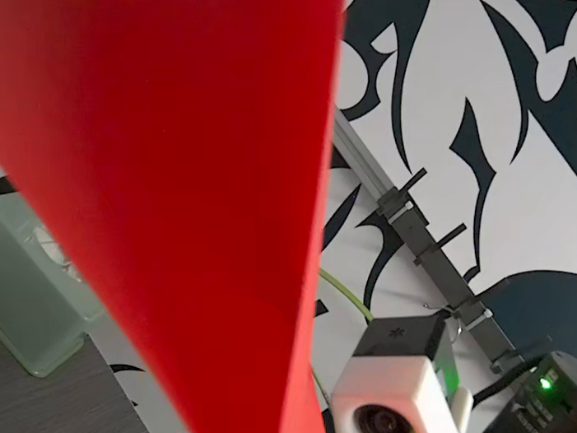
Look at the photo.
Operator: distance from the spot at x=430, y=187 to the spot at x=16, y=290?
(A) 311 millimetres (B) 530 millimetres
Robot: B
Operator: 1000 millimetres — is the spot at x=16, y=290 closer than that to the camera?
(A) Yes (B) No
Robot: A
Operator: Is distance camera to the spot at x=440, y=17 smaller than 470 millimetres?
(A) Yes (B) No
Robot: B
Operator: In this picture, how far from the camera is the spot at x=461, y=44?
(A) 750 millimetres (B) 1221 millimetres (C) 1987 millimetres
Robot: A
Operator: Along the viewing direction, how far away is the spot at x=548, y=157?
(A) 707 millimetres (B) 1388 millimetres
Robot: A
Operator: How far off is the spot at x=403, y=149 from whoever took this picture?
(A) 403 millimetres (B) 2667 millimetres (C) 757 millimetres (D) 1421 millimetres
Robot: C
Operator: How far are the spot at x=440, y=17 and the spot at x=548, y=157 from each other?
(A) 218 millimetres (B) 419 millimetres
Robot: A
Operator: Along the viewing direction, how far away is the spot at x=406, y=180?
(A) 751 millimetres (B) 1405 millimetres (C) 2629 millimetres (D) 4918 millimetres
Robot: A
